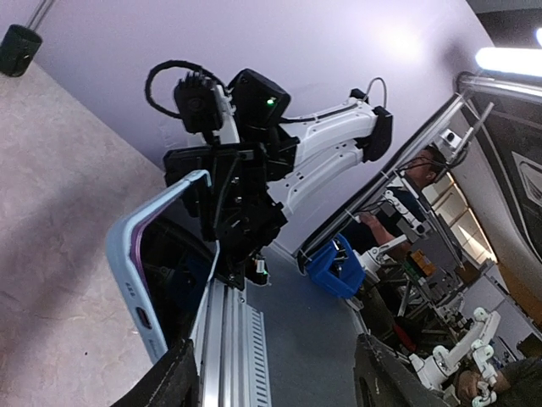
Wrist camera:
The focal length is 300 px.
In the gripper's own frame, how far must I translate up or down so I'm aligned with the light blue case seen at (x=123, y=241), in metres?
0.031 up
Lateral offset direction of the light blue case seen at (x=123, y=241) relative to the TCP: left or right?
left
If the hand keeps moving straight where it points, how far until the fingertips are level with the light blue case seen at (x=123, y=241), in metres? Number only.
0.021
